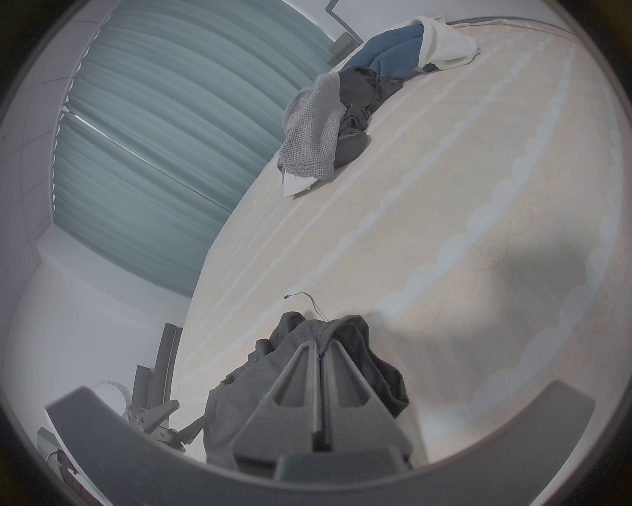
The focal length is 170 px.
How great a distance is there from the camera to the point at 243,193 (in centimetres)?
145.0

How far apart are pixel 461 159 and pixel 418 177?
1.64 inches

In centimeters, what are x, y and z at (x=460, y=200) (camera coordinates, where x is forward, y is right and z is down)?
(9.6, 10.3, -3.7)

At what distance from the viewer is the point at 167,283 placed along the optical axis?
6.206ft

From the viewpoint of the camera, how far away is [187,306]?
2059 millimetres

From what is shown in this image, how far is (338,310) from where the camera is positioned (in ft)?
0.448

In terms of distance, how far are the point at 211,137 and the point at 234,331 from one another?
1.506 m

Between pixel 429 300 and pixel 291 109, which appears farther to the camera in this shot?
pixel 291 109

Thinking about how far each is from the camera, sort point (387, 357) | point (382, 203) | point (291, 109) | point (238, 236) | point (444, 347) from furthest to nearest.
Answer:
1. point (238, 236)
2. point (291, 109)
3. point (382, 203)
4. point (387, 357)
5. point (444, 347)

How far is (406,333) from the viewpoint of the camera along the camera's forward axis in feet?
0.297

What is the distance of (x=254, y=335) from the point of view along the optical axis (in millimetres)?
212

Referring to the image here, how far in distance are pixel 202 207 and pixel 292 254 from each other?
1.662 metres

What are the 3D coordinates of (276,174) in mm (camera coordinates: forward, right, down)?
(600, -148, -297)

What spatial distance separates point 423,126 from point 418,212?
126mm

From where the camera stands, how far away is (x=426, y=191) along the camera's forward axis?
0.120 m

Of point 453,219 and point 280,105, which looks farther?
point 280,105

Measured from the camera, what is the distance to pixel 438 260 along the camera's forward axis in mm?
95

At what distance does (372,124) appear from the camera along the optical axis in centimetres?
23.9

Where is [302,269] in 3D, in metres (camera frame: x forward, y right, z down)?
(0.196, -0.015, 0.019)

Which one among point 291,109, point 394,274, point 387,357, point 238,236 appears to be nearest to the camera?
point 387,357

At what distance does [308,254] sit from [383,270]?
10.0cm

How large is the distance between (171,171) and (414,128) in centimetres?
178.6

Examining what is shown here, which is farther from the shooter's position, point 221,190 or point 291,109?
point 221,190
